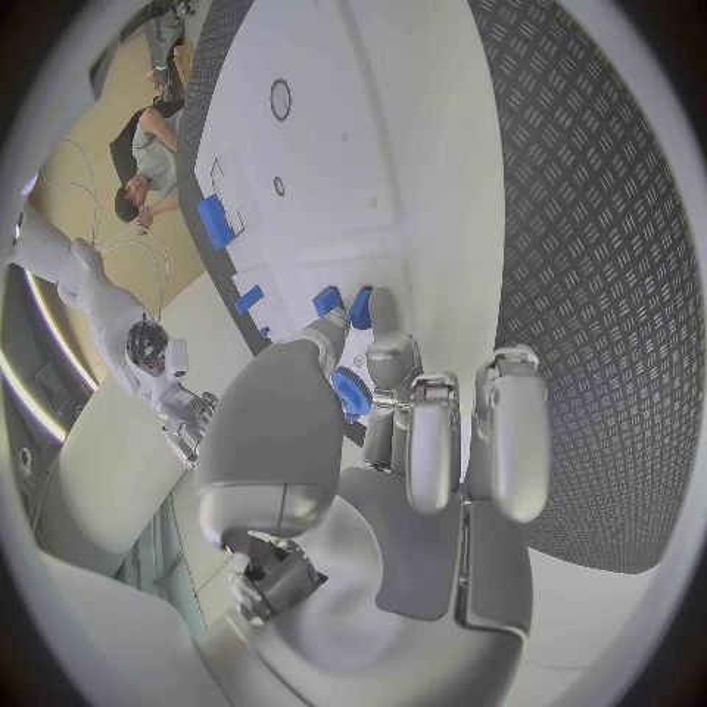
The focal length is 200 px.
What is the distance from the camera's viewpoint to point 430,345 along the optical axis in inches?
5.00

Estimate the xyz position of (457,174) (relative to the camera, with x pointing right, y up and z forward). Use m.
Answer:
(0.042, 0.060, 0.064)

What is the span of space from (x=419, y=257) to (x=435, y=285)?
0.015 metres

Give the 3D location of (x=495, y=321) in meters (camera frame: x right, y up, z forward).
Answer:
(0.073, 0.014, 0.089)

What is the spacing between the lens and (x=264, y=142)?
11.0 cm

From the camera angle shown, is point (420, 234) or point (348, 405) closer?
point (420, 234)

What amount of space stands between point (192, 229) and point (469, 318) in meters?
0.750

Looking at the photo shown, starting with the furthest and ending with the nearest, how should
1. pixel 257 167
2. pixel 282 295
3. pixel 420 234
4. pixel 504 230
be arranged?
pixel 282 295
pixel 257 167
pixel 420 234
pixel 504 230

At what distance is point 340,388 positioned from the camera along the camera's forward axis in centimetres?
27.4

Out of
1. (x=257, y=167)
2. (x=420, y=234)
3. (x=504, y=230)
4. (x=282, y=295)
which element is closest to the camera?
(x=504, y=230)

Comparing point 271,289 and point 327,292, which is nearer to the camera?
point 327,292

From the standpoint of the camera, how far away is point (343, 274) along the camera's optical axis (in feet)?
0.454

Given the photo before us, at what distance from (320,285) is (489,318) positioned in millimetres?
131

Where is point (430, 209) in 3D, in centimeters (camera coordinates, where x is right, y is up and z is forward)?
(3.5, 5.4, 8.0)

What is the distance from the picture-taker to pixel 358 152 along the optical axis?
0.081 meters

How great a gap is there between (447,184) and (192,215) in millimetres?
659

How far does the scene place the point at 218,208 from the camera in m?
0.207

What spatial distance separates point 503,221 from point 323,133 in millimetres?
98

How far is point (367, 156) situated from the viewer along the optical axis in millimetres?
80

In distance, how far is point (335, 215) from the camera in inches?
4.46

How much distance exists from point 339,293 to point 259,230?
12.4 cm

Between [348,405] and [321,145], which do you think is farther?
[348,405]

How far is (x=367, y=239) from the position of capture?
11.0 centimetres
